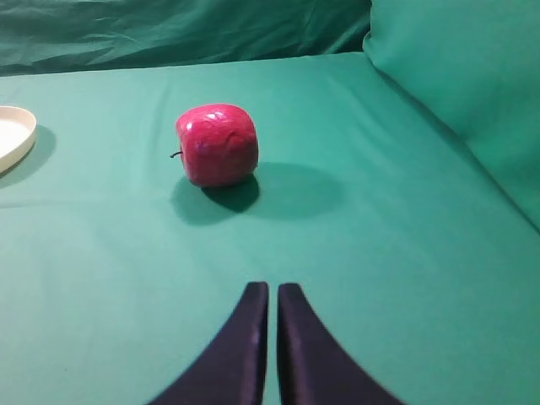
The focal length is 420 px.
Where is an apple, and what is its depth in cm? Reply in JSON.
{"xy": [217, 143], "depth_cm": 34.8}
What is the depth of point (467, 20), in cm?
37.0
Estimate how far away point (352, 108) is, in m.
0.52
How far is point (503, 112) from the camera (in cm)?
34.3
